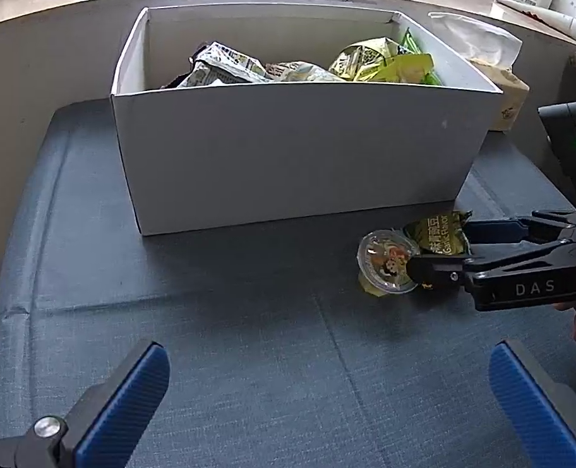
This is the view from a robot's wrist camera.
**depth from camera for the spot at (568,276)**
15.8 cm

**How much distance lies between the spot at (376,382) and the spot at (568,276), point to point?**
13.0 cm

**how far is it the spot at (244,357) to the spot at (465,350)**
15.1 cm

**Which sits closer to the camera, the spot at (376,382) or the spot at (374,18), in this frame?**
The spot at (376,382)

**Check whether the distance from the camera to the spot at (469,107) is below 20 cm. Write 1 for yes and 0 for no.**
0

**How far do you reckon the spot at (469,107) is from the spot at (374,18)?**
20.1 cm

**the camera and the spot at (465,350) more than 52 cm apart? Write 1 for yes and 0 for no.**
0

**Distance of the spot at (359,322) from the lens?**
25.4 cm

